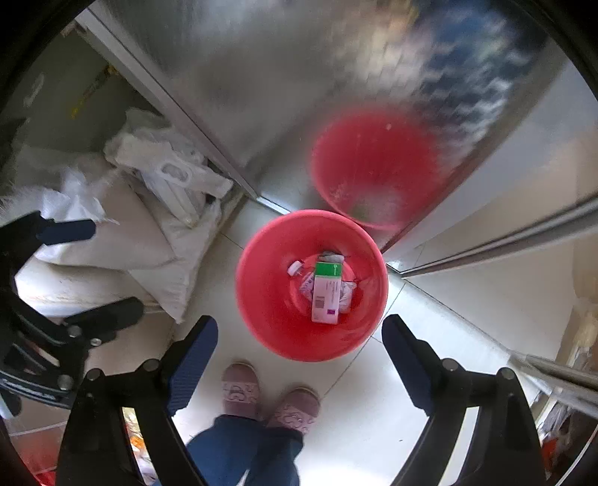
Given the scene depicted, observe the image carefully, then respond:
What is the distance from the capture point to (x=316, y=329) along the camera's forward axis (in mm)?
434

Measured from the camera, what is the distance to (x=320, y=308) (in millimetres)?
445

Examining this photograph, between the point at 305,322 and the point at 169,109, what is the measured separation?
0.440 meters

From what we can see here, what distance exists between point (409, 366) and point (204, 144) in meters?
0.343

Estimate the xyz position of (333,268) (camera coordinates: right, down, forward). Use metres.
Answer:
(0.063, 0.032, 0.437)

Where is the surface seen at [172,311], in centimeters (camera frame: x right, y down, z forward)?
(-27.8, 12.9, 42.0)

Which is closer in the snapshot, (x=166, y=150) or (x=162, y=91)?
(x=162, y=91)

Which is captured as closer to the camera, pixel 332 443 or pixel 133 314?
pixel 133 314

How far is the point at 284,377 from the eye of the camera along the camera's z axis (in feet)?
1.748

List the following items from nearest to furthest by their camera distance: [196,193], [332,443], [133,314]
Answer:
1. [133,314]
2. [196,193]
3. [332,443]

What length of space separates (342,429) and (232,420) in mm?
307

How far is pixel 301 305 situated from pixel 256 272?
0.175m

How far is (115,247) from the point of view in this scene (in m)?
0.291

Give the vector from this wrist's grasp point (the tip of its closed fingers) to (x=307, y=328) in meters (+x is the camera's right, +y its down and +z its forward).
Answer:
(0.012, 0.114, 0.302)

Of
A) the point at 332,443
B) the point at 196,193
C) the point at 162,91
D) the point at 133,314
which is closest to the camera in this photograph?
the point at 133,314

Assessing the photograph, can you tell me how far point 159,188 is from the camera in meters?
0.340

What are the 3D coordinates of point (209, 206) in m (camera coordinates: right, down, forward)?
(-0.182, -0.092, 0.421)

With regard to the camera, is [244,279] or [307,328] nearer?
[244,279]

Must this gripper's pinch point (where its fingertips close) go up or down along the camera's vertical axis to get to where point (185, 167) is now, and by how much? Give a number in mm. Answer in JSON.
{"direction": "up", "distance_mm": 182}

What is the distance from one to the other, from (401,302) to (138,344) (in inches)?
26.41

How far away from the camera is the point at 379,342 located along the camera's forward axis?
515mm

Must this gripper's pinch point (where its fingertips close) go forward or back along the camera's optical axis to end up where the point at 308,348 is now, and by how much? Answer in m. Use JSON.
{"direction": "forward", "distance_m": 0.223}

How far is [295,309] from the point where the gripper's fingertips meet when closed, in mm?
353

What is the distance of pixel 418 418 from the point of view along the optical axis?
464 mm

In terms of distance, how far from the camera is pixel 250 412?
45.3 cm

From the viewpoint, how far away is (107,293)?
12.03 inches

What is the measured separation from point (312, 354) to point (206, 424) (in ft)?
1.849
